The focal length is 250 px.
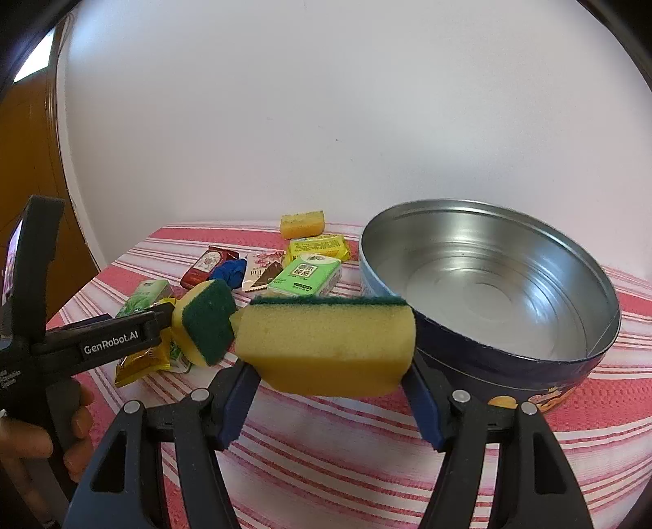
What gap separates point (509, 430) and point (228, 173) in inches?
20.49

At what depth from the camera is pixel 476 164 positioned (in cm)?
27.7

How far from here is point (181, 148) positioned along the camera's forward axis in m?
0.433

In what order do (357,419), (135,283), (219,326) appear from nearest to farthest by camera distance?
(357,419), (219,326), (135,283)

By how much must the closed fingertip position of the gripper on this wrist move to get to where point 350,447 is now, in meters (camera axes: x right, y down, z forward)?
(0.012, 0.068, 0.001)

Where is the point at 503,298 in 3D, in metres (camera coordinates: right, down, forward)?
(0.185, 0.021, 0.220)

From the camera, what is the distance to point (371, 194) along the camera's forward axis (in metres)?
0.363

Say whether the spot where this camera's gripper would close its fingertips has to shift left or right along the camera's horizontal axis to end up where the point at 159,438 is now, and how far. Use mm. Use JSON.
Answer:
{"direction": "left", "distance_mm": 59}

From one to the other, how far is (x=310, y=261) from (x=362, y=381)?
0.172 meters

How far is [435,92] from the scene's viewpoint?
24.3cm

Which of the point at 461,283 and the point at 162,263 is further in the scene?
the point at 162,263

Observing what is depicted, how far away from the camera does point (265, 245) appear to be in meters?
0.355

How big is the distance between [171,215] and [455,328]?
679 mm

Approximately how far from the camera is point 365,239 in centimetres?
21.5

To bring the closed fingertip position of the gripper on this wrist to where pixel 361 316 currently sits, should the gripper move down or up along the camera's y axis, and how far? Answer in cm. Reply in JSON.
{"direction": "up", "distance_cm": 2.3}

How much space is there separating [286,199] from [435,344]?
0.370 metres

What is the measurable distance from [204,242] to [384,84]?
14.94 inches

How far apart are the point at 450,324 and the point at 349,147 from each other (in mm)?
280

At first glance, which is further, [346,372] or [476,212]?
[476,212]

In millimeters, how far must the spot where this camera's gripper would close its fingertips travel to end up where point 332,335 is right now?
43

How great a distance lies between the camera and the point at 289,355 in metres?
0.088

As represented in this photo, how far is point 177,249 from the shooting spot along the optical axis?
391 millimetres

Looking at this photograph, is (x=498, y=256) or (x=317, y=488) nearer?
(x=317, y=488)

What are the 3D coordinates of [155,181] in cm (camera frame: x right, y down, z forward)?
(-46.5, -26.2, 51.8)

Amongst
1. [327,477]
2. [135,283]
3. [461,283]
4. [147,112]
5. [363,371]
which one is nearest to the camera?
[363,371]

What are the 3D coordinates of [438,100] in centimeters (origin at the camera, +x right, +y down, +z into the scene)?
(14.6, -23.8, 24.8)

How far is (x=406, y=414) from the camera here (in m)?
0.145
